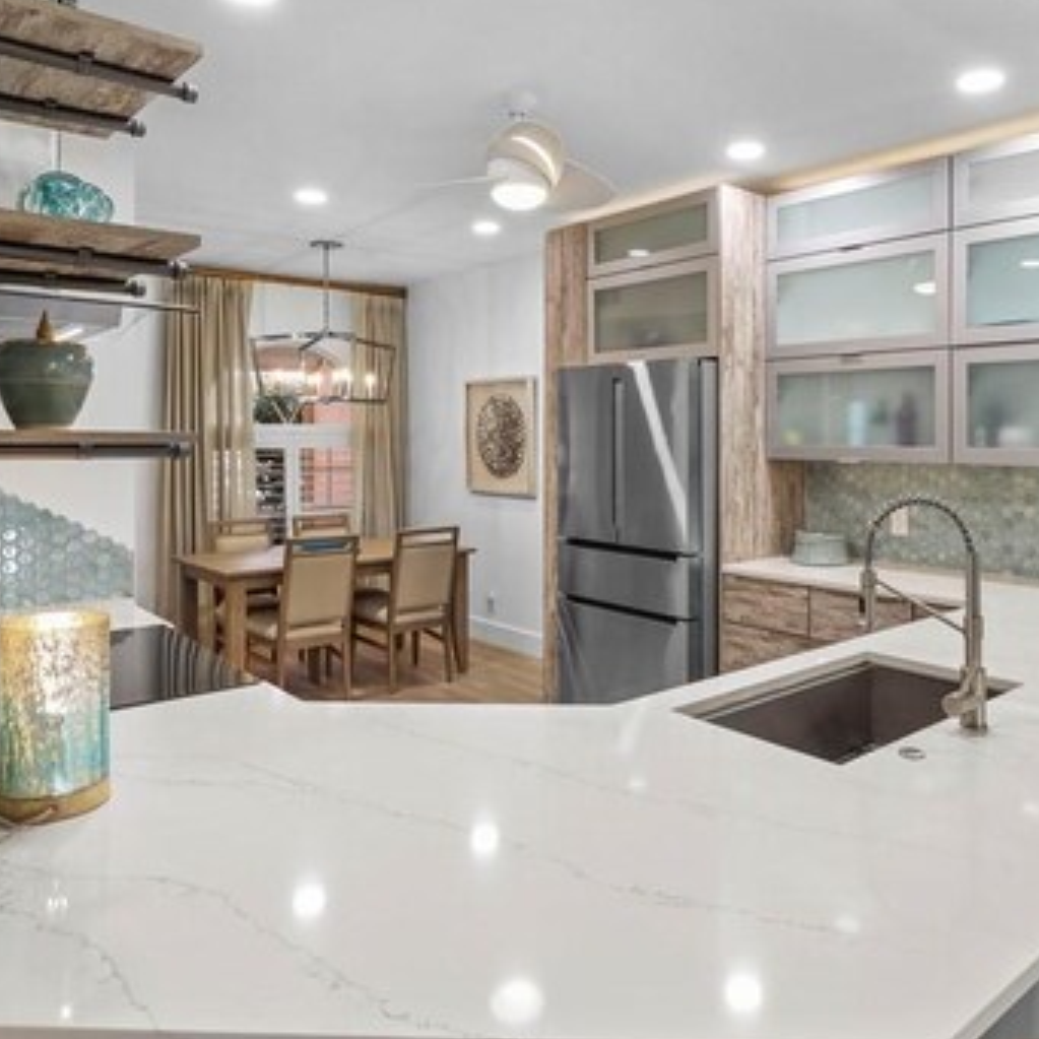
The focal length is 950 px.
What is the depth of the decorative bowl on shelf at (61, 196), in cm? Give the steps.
Edge pixels: (20, 192), (115, 211)
Actual span ≈ 14.1 cm
Apparent span = √((115 - 20)² + (211 - 192)²) = 97 px
Distance from the camera = focal length · actual span / apparent span = 950 · 14.1 / 97 = 138.1 cm
